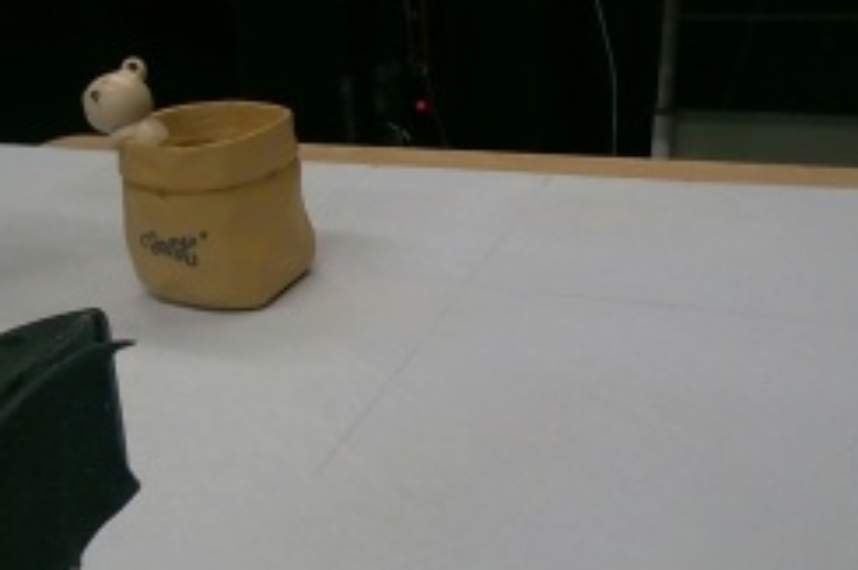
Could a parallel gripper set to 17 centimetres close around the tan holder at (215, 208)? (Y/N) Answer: Y
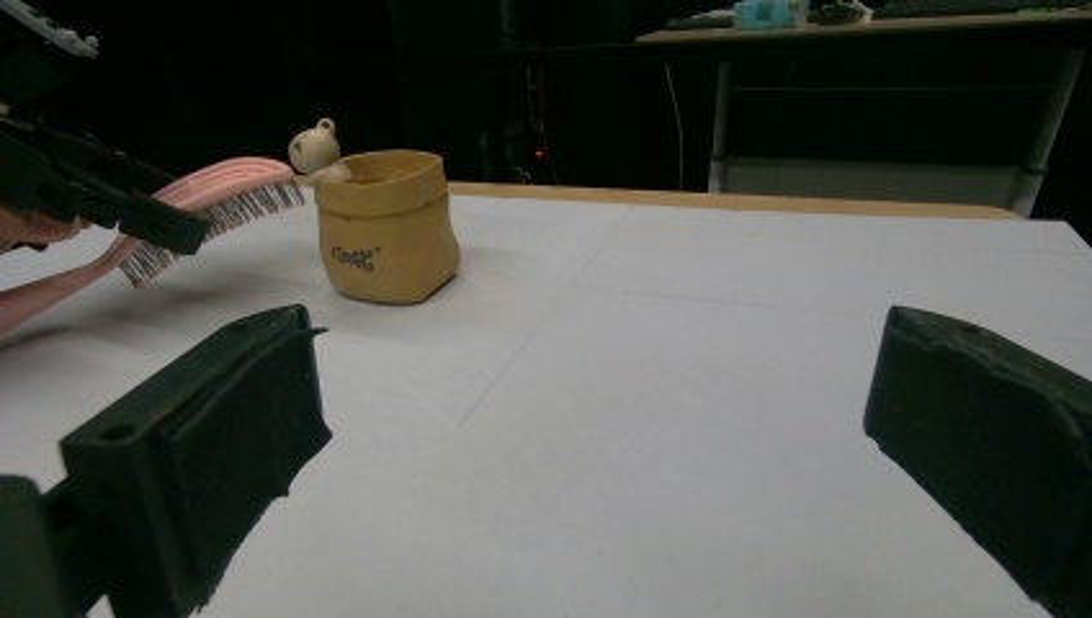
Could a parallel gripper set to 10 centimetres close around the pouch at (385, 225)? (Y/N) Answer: Y
